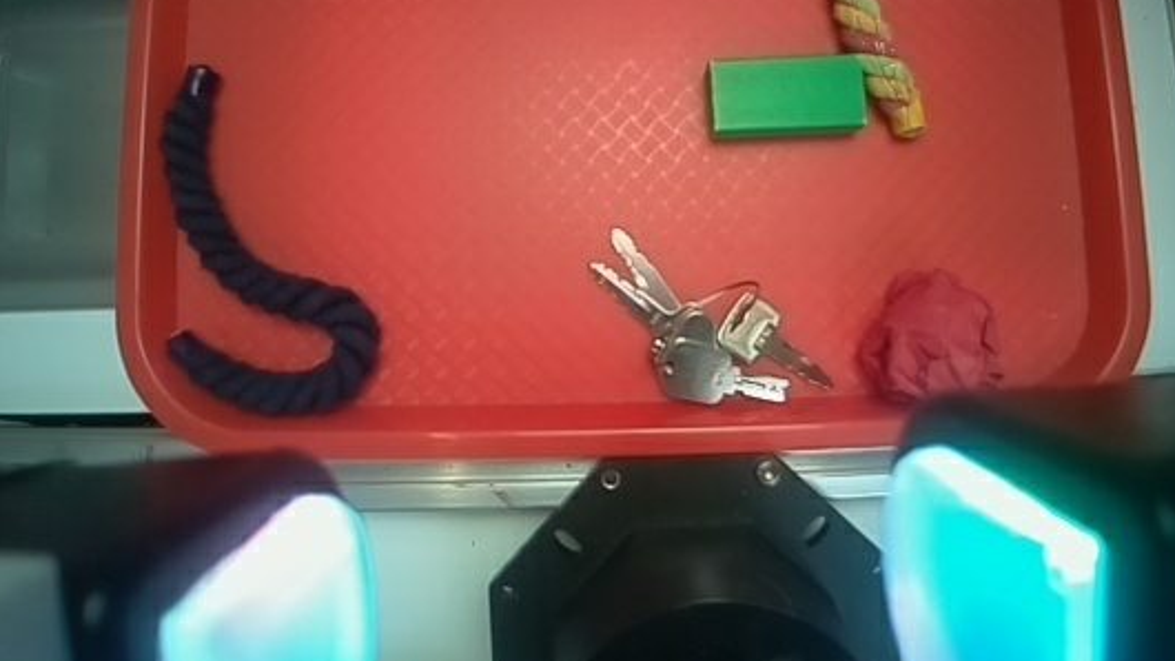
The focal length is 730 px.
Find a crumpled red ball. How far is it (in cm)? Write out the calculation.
Position in the image: (927, 336)
Edge pixels: (859, 349), (993, 319)
Apparent span = sqrt((993 - 859)^2 + (349 - 319)^2) = 137 px
Real span: about 4.9 cm
Depth = focal length * real span / apparent span = 730 * 4.9 / 137 = 26.1 cm
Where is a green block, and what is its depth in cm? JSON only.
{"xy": [788, 98], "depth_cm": 29.3}
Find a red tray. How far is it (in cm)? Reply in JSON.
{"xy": [448, 32], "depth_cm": 30.4}
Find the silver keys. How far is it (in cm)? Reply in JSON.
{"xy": [699, 336], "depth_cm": 28.4}
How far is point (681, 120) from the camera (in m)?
0.30
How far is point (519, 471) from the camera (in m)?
0.29
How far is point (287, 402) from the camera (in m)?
0.28
